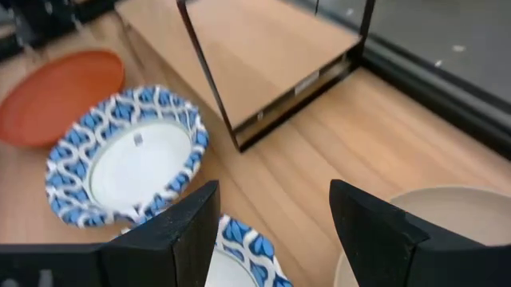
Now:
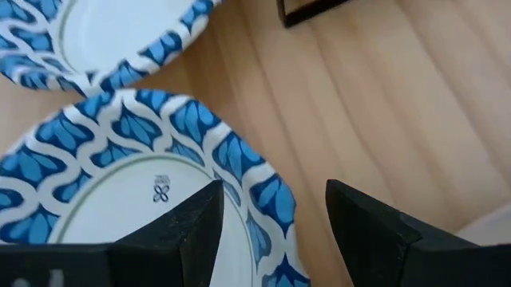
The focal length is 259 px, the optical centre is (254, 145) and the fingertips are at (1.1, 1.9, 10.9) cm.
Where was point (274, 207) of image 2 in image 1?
[263, 249]
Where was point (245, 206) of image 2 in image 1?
[247, 259]
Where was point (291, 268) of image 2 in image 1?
[280, 277]
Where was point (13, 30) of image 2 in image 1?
[66, 192]
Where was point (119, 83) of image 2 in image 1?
[156, 208]
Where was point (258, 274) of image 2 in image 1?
out of view
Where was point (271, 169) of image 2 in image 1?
[256, 232]
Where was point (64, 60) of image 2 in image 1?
[97, 202]
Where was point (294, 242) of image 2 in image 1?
[278, 265]
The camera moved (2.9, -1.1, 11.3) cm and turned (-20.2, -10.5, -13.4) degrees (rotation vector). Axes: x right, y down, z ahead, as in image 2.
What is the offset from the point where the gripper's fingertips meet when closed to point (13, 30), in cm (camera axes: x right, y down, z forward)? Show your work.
In image 1: (66, 192)
Lens distortion: small
Corrected for the turn = (66, 192) rotated by (20.2, 10.5, 13.4) degrees = (132, 64)
Shift in x = 132 - 13 = 119 px
Pixels from centre = 132 - 254 = -122 px
Depth = (focal length × move right - pixels from centre × move ahead) / shift = (259 × 2.9 - (-122) × 11.3) / 119 = (751.1 - (-1378.6)) / 119 = 2129.7 / 119 = 17.9 cm
Right of the camera ≈ -16.8 cm
Down from the camera ≈ -8.0 cm
From the fingertips = (right, down, depth) - fingertips = (-16.8, -8.0, 17.9) - (1.1, 1.9, 10.9) = (-17.9, -9.9, 7.0) cm
If I closed now, would that point be between the fingertips? no
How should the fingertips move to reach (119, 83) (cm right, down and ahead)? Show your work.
In image 1: (156, 208)
Lens distortion: small
Corrected for the turn = (156, 208) rotated by (20.2, 10.5, 13.4) degrees = (207, 98)
Shift in x = 207 - 119 = 88 px
Pixels from centre = 207 - 254 = -47 px
Depth = (focal length × move right - pixels from centre × move ahead) / shift = (259 × 2.9 - (-47) × 11.3) / 88 = (751.1 - (-531.1)) / 88 = 1282.2 / 88 = 14.6 cm
Right of the camera = (x - centre x) × depth / focal length = (119 - 254) × 14.6 / 259 = -7.6 cm
Down from the camera = (y - centre y) × depth / focal length = (83 - 145) × 14.6 / 259 = -3.5 cm
From the fingertips = (right, down, depth) - fingertips = (-7.6, -3.5, 14.6) - (1.1, 1.9, 10.9) = (-8.7, -5.4, 3.7) cm
If I closed now, would that point be between the fingertips? no
